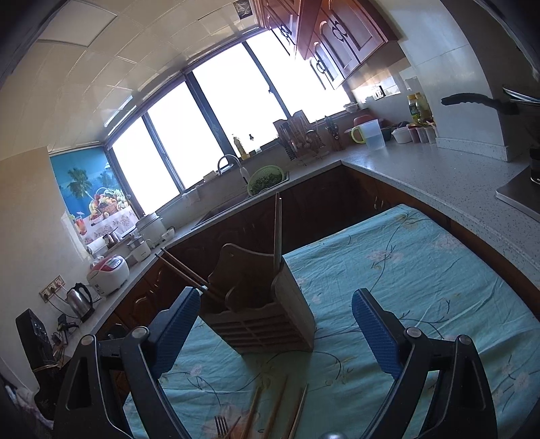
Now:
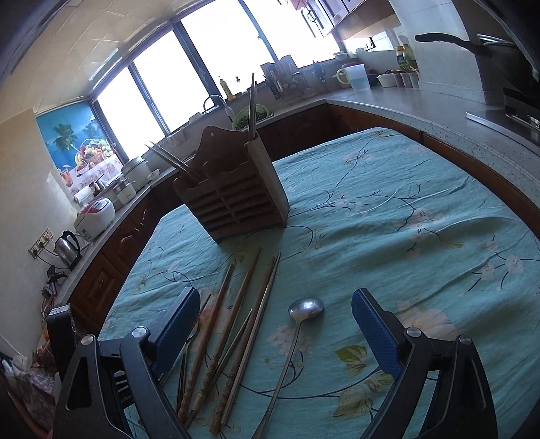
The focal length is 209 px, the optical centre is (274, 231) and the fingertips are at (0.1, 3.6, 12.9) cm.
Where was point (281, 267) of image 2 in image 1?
[308, 399]
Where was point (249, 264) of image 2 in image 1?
[277, 392]
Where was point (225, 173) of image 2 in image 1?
[250, 309]
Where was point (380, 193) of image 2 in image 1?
[410, 315]
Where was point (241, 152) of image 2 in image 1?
[268, 290]
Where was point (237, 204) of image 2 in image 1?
[263, 333]
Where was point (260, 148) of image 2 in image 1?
[287, 280]
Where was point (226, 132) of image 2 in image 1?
[248, 255]
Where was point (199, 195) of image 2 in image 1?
[223, 321]
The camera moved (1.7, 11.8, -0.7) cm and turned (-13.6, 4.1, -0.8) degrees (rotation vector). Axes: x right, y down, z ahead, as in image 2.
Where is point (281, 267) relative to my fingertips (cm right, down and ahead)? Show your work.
Match in image 1: (308, 399)
Lens distortion: too large to triangulate
Depth: about 25.5 cm
Right of the camera = (x - centre x) * depth / focal length = (281 - 274) * 25.5 / 209 = 0.9 cm
Down from the camera = (y - centre y) * depth / focal length = (267 - 231) * 25.5 / 209 = 4.4 cm
From the fingertips = (right, down, depth) - fingertips = (0.9, 4.4, 25.5) - (0.1, 3.6, 12.9) = (0.8, 0.8, 12.6) cm
Between the fingers? no
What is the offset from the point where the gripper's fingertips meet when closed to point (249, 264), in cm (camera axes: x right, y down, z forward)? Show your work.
Match in image 1: (277, 392)
Lens distortion: too large to triangulate
Depth: about 28.1 cm
Right of the camera = (x - centre x) * depth / focal length = (249 - 274) * 28.1 / 209 = -3.4 cm
Down from the camera = (y - centre y) * depth / focal length = (264 - 231) * 28.1 / 209 = 4.4 cm
From the fingertips = (right, down, depth) - fingertips = (-3.4, 4.4, 28.1) - (0.1, 3.6, 12.9) = (-3.5, 0.8, 15.2) cm
Between the fingers? no
